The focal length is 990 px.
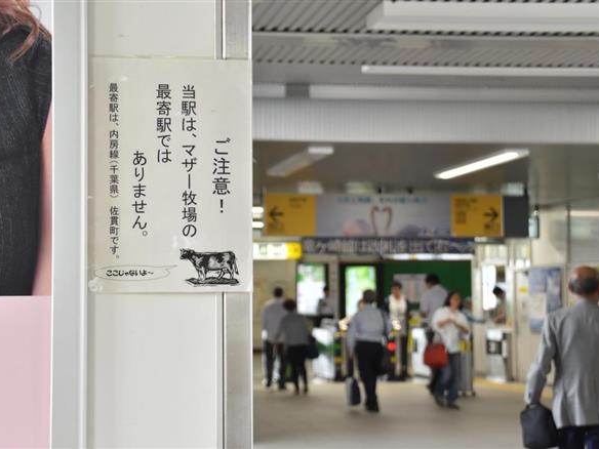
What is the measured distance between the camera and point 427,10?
6451 millimetres

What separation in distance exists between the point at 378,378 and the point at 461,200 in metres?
4.56

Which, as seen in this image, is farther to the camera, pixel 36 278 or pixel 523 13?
pixel 523 13

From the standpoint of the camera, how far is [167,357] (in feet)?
7.96

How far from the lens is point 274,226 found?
47.3ft

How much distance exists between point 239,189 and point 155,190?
8.1 inches

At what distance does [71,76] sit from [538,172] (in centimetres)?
1107

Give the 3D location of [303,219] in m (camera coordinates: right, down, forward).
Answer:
(0.05, -0.07, 14.38)

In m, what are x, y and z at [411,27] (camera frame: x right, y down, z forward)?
(0.74, -1.31, 6.58)

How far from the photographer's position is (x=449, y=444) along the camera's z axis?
10113 millimetres

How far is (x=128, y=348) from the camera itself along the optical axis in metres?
2.42

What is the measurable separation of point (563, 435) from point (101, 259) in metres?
3.66

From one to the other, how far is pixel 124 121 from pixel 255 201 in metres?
12.9

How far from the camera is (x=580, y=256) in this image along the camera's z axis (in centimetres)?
1610

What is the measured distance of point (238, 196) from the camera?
8.08ft

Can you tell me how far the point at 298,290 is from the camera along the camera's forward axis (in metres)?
25.3

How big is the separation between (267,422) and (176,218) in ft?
32.4

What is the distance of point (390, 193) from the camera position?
49.9 feet

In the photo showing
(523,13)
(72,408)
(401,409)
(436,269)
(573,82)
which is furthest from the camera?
(436,269)

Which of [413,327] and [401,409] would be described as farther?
[413,327]

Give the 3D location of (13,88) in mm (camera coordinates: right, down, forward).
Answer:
(-718, -341, 2497)

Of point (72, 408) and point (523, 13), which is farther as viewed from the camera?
point (523, 13)

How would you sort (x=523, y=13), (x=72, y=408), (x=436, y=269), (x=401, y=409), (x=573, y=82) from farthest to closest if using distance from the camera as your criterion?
(x=436, y=269) > (x=401, y=409) > (x=573, y=82) > (x=523, y=13) > (x=72, y=408)
